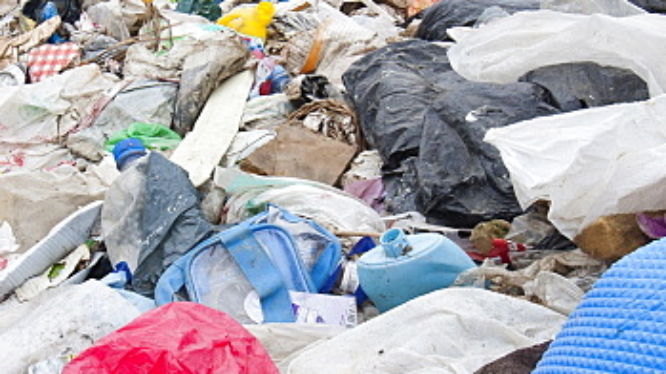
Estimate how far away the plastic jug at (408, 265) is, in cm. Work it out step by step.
Opposite edges: (360, 288), (460, 248)
Real size ≈ 27.3 cm
Apparent size = √((460 − 360)² + (288 − 248)²) = 108 px
Focal length ≈ 1020 px
Distance = focal length × real size / apparent size = 1020 × 27.3 / 108 = 257.8 cm
